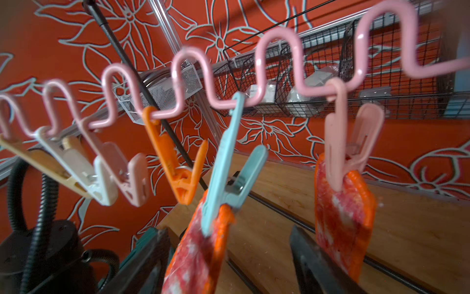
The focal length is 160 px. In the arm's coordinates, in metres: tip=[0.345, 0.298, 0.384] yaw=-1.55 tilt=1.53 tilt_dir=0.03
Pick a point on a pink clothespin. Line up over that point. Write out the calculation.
Pink clothespin: pixel (371, 115)
Going straight down, the gripper lands at: (231, 237)
Error right in the picture ≈ 0.119 m
Error up in the picture ≈ 0.065 m
Picture right, in the arm's axes = (cos(yaw), sin(yaw)) = (cos(-1.55), sin(-1.55)) = (0.021, -1.000)
Picture up, in the arm's axes = (-sin(yaw), cos(yaw)) = (1.000, 0.021)
Move = error right × picture right + error up × picture up = 0.119 × (0.021, -1.000) + 0.065 × (1.000, 0.021) = (0.067, -0.118) m
Target = tip + move = (0.345, 0.298) + (0.067, -0.118) = (0.412, 0.180) m
Distance to move = √(0.067² + (-0.118)²) = 0.136 m
Lined up to begin with (within 0.02 m)? 0.136 ≥ 0.02, so no
